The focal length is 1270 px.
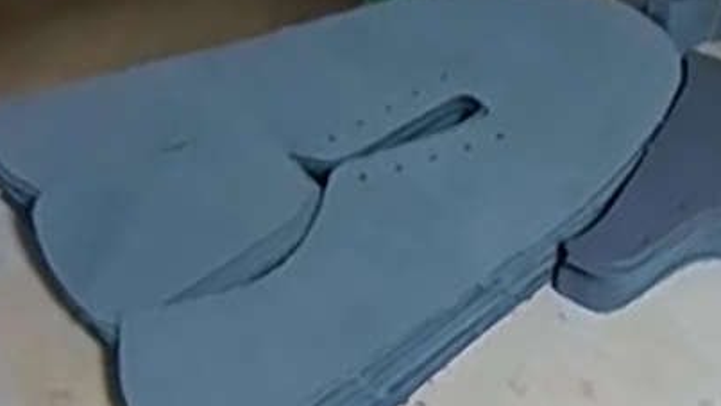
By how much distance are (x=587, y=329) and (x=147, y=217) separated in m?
0.184

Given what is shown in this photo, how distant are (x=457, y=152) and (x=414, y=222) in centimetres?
4.7

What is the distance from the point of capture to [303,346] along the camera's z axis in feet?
1.550

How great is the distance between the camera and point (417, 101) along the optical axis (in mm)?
564

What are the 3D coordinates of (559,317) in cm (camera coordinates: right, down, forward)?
(8.1, 4.7, 51.4)

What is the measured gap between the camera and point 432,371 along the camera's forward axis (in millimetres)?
494

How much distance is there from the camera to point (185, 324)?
48.9 centimetres

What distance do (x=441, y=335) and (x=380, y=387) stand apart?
0.108ft

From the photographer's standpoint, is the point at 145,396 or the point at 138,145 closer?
the point at 145,396

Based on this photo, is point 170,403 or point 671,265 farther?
point 671,265

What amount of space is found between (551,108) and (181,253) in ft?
0.573

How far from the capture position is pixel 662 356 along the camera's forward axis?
1.639ft

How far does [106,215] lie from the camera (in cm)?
51.8

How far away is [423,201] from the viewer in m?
0.524

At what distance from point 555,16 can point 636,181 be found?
4.48 inches

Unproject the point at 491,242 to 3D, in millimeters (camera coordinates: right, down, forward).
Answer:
(52, 16, 505)

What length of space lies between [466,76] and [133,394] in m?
0.208

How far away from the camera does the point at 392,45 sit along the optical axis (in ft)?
1.894

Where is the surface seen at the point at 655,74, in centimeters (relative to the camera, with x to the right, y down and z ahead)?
(13.4, -5.8, 57.3)

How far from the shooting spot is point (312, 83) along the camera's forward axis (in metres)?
0.562

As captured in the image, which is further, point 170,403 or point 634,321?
point 634,321
